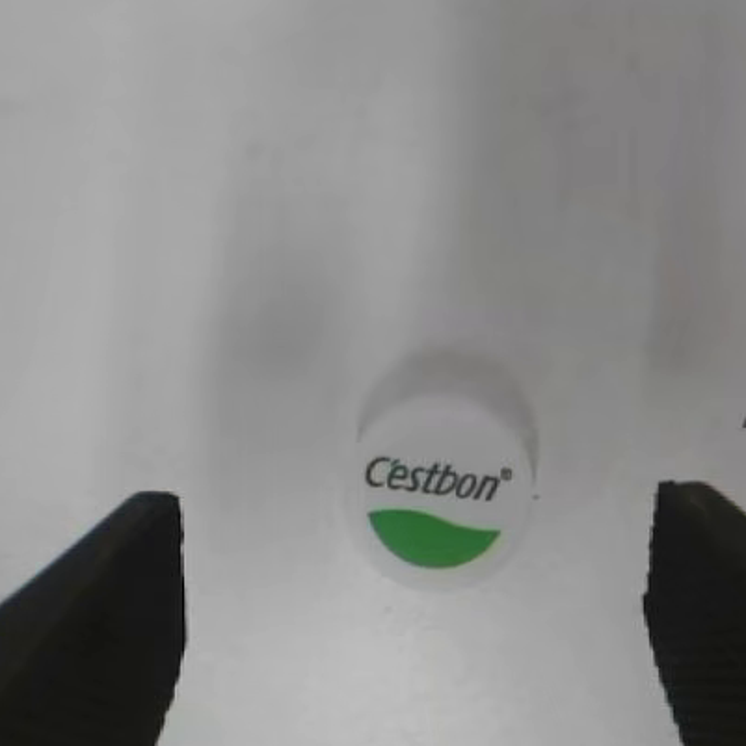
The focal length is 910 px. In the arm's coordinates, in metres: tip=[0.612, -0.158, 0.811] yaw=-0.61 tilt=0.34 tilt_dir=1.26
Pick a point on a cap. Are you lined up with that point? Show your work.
Cap: pixel (445, 492)
Where the gripper would land: (425, 527)
Error right in the image: about 0.004 m
Error up in the image: about 0.005 m
Image right, in the arm's axes = (cos(yaw), sin(yaw)) = (cos(-0.61), sin(-0.61)) = (0.820, -0.573)
Image up, in the arm's axes = (-sin(yaw), cos(yaw)) = (0.573, 0.820)
Move = error right * image right + error up * image up = 0.004 * (0.820, -0.573) + 0.005 * (0.573, 0.820) = (0.006, 0.002) m
New position = tip + move = (0.612, -0.158) + (0.006, 0.002) = (0.618, -0.156) m
Length of the move = sqrt(0.006^2 + 0.002^2) = 0.006 m
Lined up (within 0.02 m)? 0.006 < 0.02, so yes
